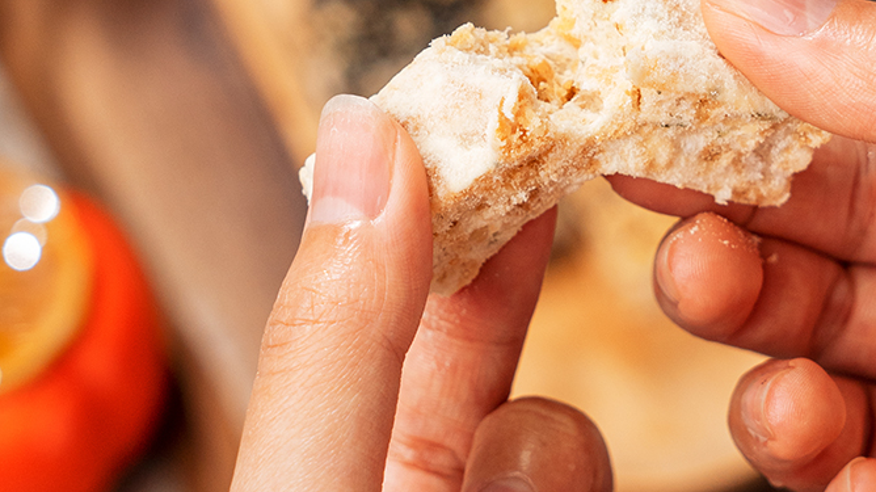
In the actual world, the broken pastry piece at (586, 112) is how far from the wooden serving board at (269, 37)? 13.8cm
Who's farther from the camera here, the broken pastry piece or the wooden serving board at (269, 37)? the wooden serving board
